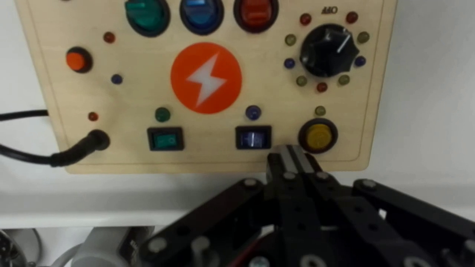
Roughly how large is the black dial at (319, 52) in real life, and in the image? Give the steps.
True size ≈ 2.5 cm
Opposite edges: (301, 59), (353, 42)
Apparent size = sqrt((353 - 301)^2 + (59 - 42)^2) = 55 px
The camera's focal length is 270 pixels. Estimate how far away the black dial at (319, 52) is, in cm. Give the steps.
Distance = focal length * true size / apparent size = 270 * 2.5 / 55 = 12.3 cm
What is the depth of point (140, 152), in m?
0.17
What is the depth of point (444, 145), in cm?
18.6
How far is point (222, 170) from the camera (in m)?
0.17
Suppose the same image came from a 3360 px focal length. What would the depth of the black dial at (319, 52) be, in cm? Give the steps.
Distance = focal length * true size / apparent size = 3360 * 2.5 / 55 = 152.7 cm
